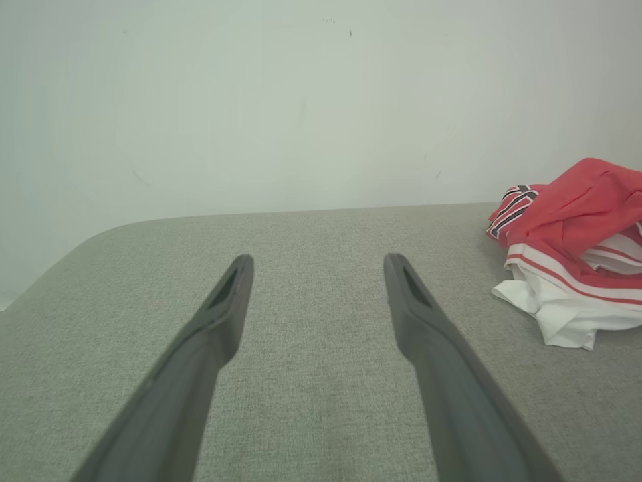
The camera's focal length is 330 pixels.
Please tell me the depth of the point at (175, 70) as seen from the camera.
54.8 centimetres
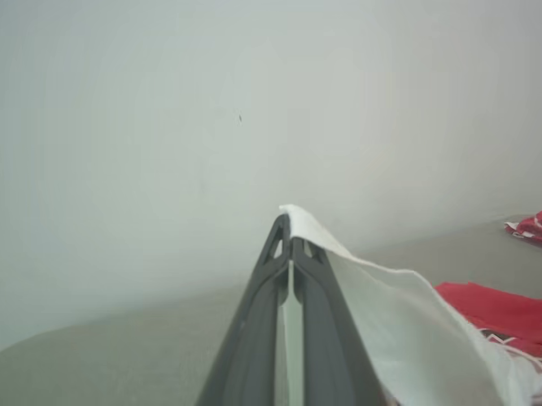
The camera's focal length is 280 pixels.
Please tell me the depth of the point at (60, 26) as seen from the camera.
41.8 centimetres
